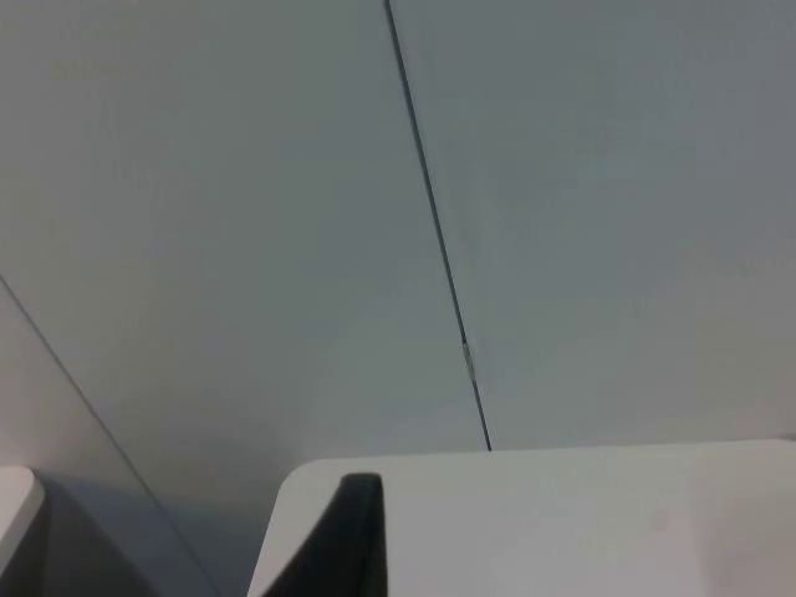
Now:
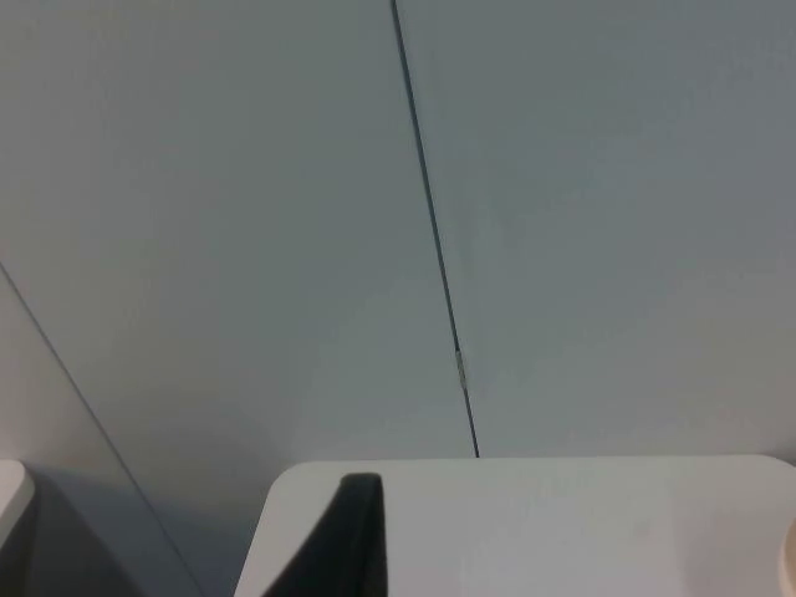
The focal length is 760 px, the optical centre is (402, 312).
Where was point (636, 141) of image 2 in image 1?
[641, 121]
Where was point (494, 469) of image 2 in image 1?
[507, 462]
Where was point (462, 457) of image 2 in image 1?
[473, 450]
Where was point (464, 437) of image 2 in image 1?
[475, 430]
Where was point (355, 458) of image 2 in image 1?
[364, 455]
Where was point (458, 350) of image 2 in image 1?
[465, 342]
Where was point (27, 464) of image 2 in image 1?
[36, 470]
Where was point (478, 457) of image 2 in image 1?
[490, 449]
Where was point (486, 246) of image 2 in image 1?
[490, 236]
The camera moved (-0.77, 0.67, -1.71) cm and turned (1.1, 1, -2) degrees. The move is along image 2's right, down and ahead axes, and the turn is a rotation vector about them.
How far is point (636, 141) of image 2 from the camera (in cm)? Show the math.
Match in image 1: (641, 121)
Lens distortion: small
With the camera's turn undone = (641, 121) rotated by (-1.1, -1, 2) degrees = (632, 146)
Shift in y = 146 - 141 = 5 px, too small to triangulate
Depth ≈ 52.3 cm
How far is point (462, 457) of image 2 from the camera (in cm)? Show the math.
Match in image 1: (473, 450)
Lens distortion: small
With the camera's turn undone = (473, 450) rotated by (-1.1, -1, 2) degrees = (455, 467)
Shift in y = 467 - 457 = 10 px
Pixels from centre = 467 - 312 = 155 px
Depth = (focal length · move down - pixels from centre · move ahead) / shift = (760 · 0.67 - 155 · (-1.71)) / 10 = (509.2 - (-265.05)) / 10 = 774.25 / 10 = 77.4 cm
